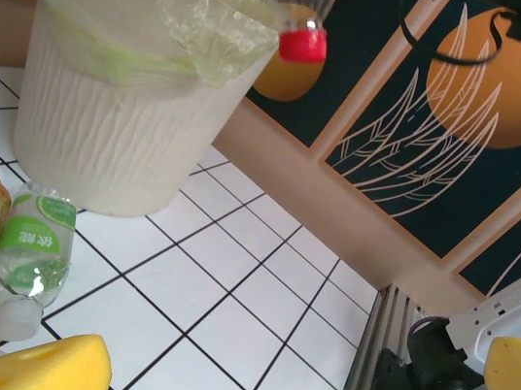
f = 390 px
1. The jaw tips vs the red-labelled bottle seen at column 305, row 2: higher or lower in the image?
lower
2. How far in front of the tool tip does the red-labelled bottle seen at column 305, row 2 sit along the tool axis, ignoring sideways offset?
approximately 23.1 centimeters
